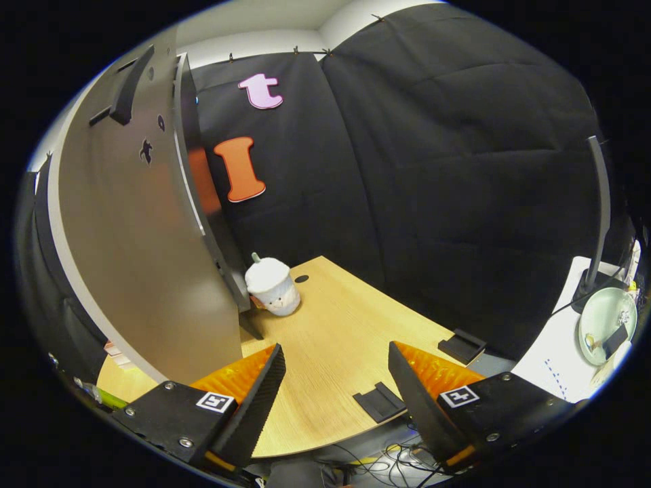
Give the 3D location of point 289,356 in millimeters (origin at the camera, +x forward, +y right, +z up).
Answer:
(404, -78, -273)

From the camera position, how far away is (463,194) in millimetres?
582

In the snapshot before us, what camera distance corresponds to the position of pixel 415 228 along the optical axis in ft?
2.62

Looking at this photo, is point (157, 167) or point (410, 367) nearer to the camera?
point (410, 367)

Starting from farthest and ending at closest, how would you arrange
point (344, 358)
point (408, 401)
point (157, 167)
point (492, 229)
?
point (492, 229)
point (344, 358)
point (157, 167)
point (408, 401)

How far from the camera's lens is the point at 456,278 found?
68.4 cm

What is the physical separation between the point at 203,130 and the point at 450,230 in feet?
3.35

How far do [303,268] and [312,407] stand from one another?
573mm

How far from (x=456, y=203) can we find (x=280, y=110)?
833mm

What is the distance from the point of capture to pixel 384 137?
2.543ft

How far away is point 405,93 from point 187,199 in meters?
0.85

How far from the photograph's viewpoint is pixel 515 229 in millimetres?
455

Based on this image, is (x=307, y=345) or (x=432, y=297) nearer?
(x=307, y=345)

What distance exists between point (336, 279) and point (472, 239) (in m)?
0.48

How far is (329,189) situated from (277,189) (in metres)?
0.23

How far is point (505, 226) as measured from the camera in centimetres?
48.1

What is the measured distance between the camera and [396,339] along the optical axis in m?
0.37

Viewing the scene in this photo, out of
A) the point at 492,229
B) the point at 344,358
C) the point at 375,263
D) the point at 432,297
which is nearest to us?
the point at 344,358

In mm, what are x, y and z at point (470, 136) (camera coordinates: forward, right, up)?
(483, 448, 387)

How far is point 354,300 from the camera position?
21.08 inches

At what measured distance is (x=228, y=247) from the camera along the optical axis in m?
0.51

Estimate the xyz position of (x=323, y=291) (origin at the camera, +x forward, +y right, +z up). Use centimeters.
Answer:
(61.8, -0.5, -15.6)
